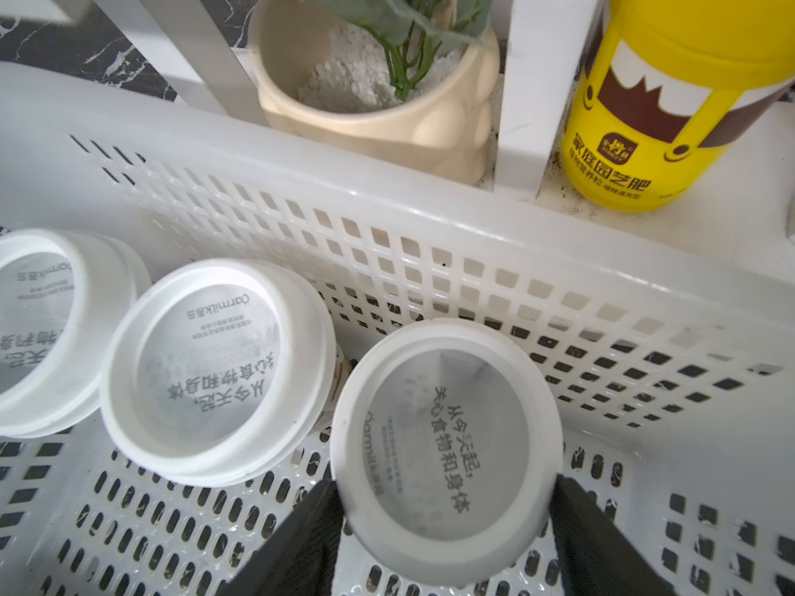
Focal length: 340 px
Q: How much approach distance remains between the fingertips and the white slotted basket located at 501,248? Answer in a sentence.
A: I'd say 0.027 m.
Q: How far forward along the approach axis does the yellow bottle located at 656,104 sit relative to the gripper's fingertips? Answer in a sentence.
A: That'd be 0.076 m.
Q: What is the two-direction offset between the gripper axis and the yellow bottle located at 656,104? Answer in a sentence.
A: The alignment correction needed for the yellow bottle located at 656,104 in gripper coordinates is 0.075 m to the right and 0.094 m up.
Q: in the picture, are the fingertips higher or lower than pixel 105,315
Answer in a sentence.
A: The fingertips are lower in the picture.
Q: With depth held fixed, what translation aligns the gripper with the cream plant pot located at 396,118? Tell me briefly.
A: 0.018 m to the left and 0.089 m up, roughly.
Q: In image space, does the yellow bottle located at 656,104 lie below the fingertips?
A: No.
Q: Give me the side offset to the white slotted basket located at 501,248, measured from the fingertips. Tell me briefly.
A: Estimate: 0.014 m to the right.
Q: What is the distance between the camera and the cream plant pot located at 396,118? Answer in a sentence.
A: I'd say 0.114 m.
